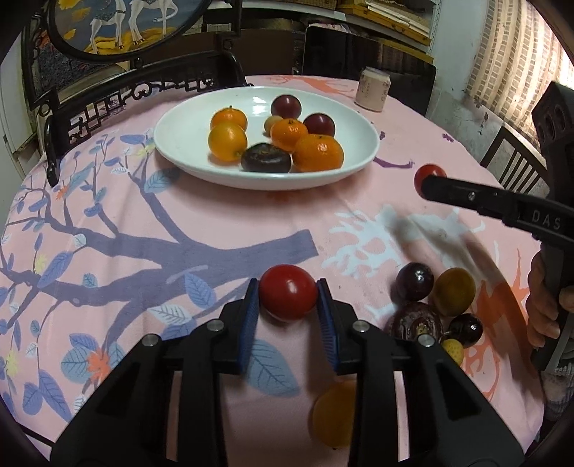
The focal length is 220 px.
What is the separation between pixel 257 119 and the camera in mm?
274

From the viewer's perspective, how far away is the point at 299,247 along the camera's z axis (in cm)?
15.6

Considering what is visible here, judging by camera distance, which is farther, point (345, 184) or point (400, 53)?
point (400, 53)

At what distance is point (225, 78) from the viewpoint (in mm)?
351

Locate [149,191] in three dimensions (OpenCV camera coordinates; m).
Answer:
(-0.126, -0.033, 0.171)

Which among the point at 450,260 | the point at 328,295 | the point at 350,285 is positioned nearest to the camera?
the point at 328,295

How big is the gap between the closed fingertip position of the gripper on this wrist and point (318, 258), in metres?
0.034

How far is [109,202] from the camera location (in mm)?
160

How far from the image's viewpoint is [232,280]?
134mm

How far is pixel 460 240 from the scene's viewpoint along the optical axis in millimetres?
181

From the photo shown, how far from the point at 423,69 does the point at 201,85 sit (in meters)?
1.582

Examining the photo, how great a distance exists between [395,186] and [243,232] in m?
0.172

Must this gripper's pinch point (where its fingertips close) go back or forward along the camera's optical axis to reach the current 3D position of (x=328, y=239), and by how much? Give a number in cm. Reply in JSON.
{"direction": "forward", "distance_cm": 3.3}

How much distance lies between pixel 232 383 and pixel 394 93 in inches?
76.49

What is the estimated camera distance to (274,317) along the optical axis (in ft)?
0.361

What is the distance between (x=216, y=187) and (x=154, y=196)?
0.059 metres

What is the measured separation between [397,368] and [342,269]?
0.088 meters

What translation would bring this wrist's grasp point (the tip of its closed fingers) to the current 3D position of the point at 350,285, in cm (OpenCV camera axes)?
(4.3, 0.4, 1.1)

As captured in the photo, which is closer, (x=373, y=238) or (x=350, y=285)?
(x=350, y=285)

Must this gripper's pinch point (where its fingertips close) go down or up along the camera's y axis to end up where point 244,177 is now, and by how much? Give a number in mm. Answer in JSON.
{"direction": "up", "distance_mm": 69}

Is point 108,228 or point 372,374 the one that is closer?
point 372,374

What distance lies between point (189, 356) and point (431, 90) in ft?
5.877

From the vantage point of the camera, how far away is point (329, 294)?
103 millimetres

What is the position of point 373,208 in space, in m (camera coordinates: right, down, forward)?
(0.079, -0.018, 0.192)

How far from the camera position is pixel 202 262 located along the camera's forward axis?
0.456 feet

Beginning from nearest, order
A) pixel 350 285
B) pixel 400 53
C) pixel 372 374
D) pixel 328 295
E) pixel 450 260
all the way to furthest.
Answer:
pixel 372 374
pixel 328 295
pixel 350 285
pixel 450 260
pixel 400 53

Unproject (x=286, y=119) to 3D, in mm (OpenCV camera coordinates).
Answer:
(-1, -111, 207)
